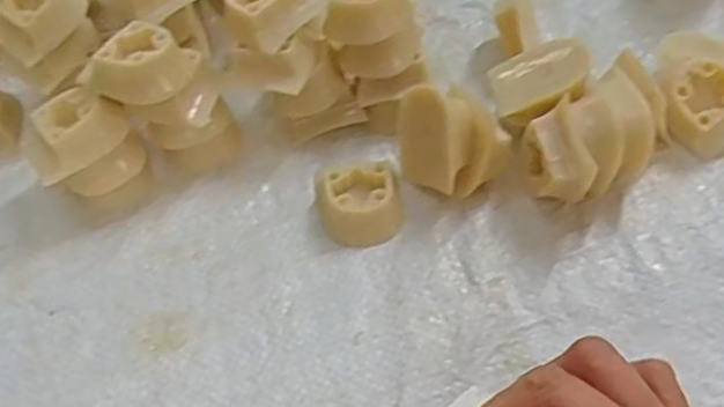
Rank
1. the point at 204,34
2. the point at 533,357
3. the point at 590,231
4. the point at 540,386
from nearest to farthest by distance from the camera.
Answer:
the point at 540,386 → the point at 533,357 → the point at 590,231 → the point at 204,34

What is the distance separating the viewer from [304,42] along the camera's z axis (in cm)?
36.7

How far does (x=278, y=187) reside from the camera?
37.2cm

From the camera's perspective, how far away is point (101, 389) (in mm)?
317

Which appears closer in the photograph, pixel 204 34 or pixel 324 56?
pixel 324 56

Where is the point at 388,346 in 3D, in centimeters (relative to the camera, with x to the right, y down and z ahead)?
(1.1, 6.0, 32.2)

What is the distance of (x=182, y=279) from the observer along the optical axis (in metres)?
0.35

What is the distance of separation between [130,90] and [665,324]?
25.1 centimetres

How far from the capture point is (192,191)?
37.2cm

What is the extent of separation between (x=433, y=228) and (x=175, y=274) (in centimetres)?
11.8

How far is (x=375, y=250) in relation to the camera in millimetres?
348

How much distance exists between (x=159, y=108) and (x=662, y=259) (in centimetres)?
23.3

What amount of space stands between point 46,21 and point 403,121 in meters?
0.18

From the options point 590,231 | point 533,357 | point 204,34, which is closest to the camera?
point 533,357

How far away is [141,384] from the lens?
0.32 metres

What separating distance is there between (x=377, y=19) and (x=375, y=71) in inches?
0.97

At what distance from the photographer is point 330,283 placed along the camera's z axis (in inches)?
13.41

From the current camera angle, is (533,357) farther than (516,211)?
No

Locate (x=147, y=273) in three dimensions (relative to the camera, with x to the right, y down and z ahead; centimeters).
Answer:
(-9.7, 3.2, 34.8)

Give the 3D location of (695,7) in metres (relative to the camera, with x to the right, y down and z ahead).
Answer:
(0.185, -0.109, 0.428)

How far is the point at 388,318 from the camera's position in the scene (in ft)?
1.08

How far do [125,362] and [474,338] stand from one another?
0.481 feet

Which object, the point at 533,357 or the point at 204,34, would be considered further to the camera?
the point at 204,34
